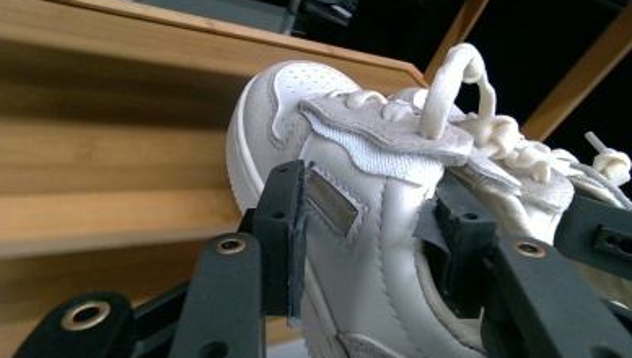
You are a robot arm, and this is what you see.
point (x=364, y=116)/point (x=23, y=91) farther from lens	point (x=23, y=91)
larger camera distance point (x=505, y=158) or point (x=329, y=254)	point (x=505, y=158)
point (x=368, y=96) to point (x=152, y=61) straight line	18.2 cm
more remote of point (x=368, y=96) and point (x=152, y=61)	point (x=152, y=61)
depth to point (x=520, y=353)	6.4 cm
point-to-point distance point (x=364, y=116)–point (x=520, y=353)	7.4 cm
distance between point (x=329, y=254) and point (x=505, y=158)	8.2 cm
